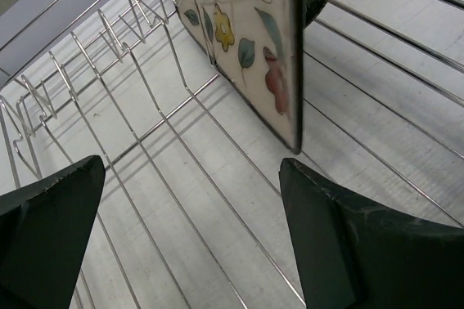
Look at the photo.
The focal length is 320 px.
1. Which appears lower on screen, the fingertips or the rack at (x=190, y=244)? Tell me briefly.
The rack at (x=190, y=244) is lower in the photo.
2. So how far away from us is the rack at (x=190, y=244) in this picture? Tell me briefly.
Depth: 24cm.
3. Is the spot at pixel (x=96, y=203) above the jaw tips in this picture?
No.
